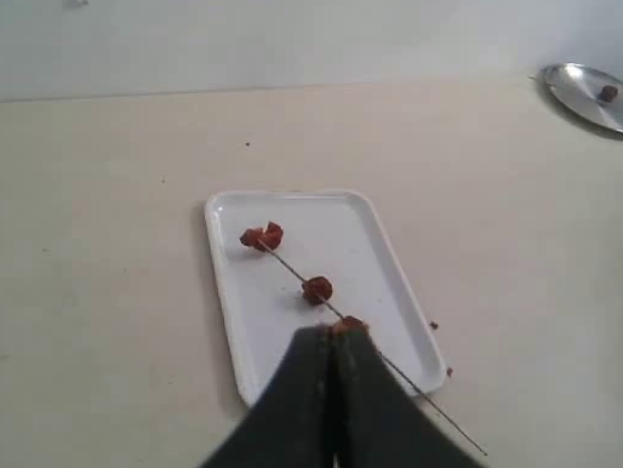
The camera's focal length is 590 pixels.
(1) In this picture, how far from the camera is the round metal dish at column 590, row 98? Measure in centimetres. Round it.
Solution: 100 cm
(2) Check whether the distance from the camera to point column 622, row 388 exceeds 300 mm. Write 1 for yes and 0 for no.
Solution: 1
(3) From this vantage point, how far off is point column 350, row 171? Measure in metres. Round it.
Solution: 0.74 m
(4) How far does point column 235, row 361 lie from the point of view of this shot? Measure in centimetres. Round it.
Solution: 51 cm
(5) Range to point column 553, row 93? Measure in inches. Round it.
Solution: 39 in
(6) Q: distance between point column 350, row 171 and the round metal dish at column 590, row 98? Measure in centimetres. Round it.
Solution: 52 cm
